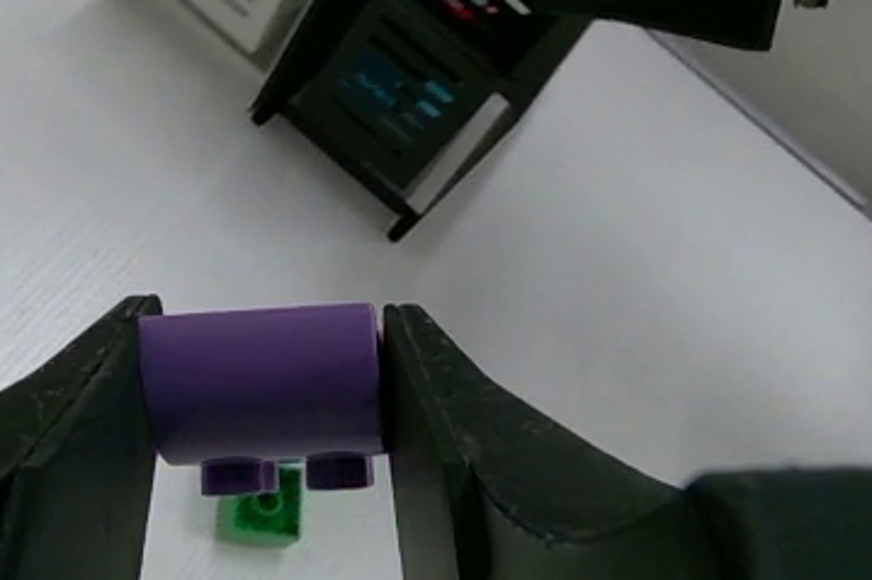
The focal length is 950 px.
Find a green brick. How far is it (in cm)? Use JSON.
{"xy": [263, 520], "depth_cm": 41.2}
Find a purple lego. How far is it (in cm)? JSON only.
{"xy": [246, 387], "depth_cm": 13.0}
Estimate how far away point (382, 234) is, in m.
0.530
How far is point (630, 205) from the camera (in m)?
0.618
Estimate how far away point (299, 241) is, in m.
0.506
